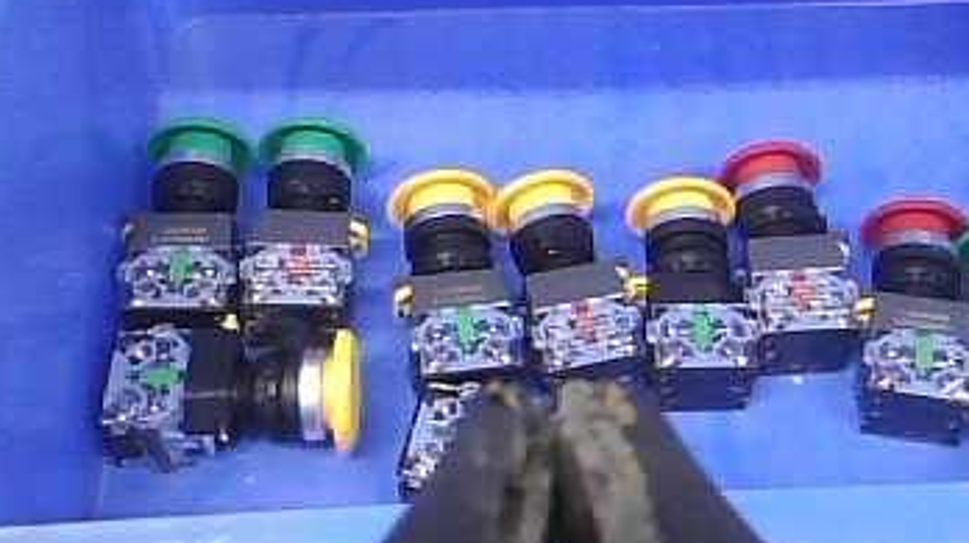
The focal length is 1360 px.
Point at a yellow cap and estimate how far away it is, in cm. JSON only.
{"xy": [538, 187], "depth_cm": 47.4}
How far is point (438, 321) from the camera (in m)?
0.436
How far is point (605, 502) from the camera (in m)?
0.095
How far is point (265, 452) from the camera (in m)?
0.430
